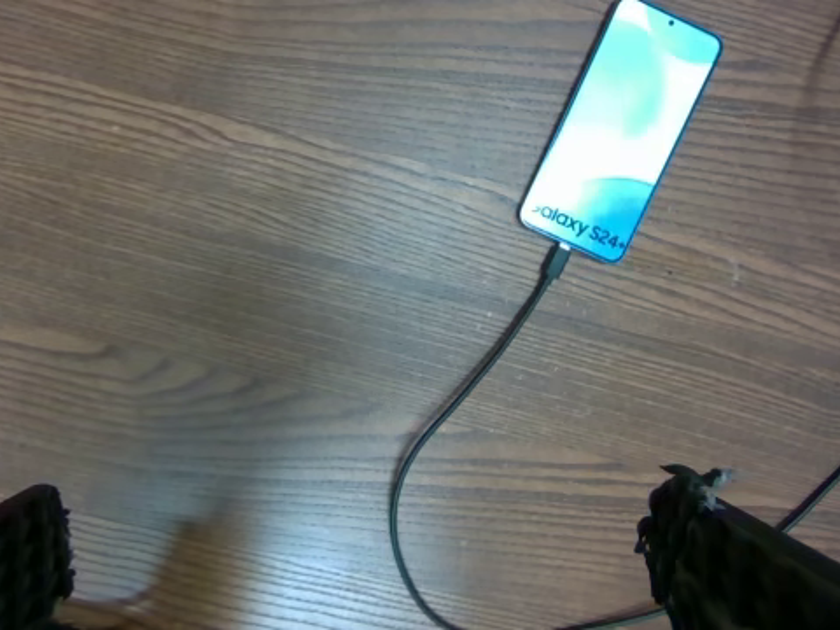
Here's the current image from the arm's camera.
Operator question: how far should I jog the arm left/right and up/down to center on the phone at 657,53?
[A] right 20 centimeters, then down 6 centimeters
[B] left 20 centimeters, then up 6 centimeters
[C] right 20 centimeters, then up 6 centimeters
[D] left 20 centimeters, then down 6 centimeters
C
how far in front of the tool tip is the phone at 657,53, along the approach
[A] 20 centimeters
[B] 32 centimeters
B
